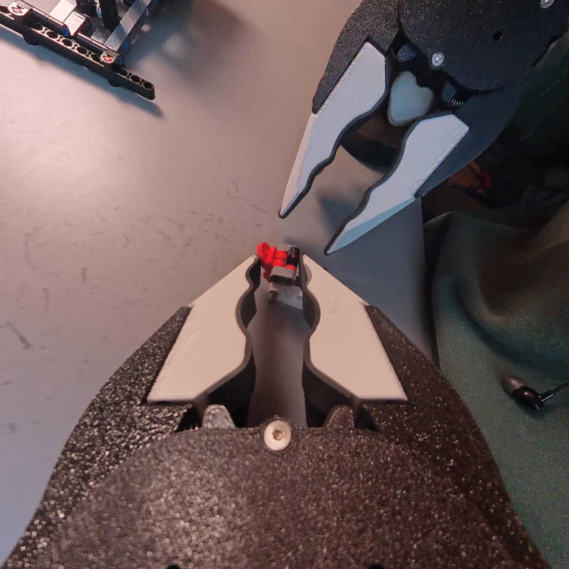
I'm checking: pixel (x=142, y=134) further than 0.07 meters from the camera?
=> Yes.
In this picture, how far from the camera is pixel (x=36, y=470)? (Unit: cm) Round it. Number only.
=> 10
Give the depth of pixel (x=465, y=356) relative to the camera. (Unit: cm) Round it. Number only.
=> 17
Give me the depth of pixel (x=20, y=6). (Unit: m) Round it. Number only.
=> 0.14
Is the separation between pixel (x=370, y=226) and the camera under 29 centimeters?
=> Yes.
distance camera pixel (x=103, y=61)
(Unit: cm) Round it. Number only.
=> 16
